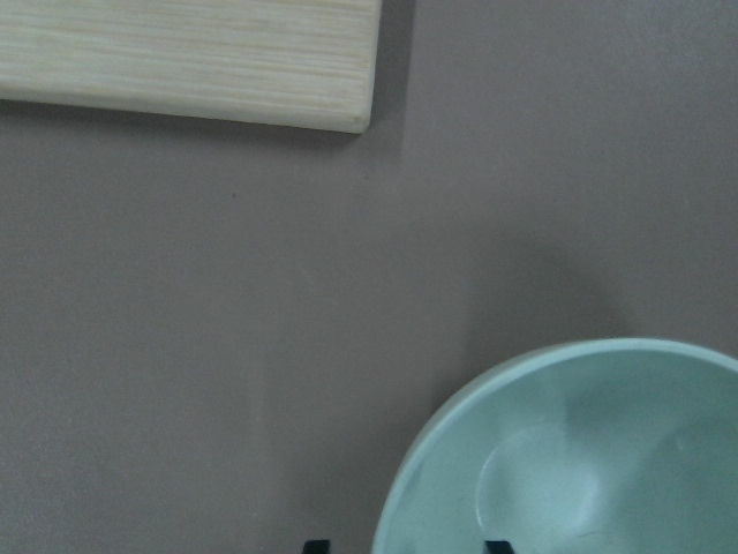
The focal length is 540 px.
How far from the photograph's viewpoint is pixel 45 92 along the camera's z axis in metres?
0.169

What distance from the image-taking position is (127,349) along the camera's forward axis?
190 millimetres

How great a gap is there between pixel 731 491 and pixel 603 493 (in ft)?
0.131

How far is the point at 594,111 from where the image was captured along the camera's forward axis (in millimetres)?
188

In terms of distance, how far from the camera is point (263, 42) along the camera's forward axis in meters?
0.168

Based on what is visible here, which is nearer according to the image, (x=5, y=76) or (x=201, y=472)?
(x=5, y=76)

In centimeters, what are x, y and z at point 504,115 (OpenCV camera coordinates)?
(4.7, -5.7, 18.7)

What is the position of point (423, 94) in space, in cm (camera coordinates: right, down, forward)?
(1.9, -6.4, 18.6)

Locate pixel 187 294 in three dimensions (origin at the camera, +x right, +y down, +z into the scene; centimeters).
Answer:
(-6.4, 0.5, 18.9)

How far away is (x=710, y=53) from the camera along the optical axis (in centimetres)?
18.7

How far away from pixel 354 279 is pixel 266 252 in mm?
32

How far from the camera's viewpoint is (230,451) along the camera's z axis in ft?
0.634

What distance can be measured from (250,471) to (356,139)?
12.5 cm

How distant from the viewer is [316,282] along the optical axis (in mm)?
190

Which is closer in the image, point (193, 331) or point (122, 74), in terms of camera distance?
point (122, 74)

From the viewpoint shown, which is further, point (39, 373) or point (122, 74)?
point (39, 373)

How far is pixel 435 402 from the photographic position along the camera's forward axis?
0.194 meters

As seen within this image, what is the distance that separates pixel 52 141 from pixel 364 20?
114 mm

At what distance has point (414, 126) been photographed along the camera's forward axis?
187mm

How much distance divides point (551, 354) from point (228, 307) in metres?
0.110

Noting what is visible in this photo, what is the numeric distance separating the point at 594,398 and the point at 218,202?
0.147m
